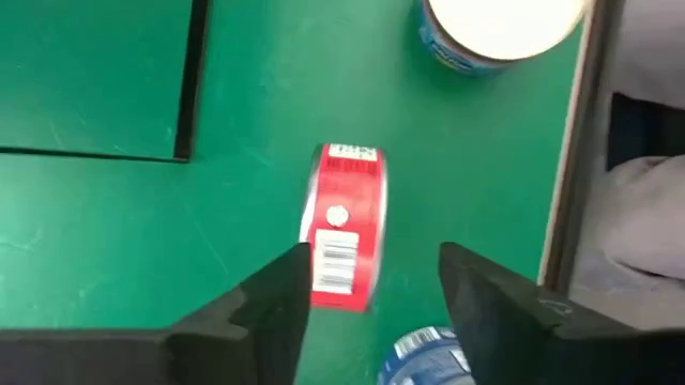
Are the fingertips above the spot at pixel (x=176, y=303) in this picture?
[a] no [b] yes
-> b
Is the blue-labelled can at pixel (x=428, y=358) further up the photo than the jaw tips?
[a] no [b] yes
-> a
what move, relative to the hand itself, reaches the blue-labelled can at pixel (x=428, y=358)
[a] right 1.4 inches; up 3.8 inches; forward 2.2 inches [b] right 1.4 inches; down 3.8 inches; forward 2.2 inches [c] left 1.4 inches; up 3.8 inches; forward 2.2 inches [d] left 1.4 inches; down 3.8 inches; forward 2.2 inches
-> b
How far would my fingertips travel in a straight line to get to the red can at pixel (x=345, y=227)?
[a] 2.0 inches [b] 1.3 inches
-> b
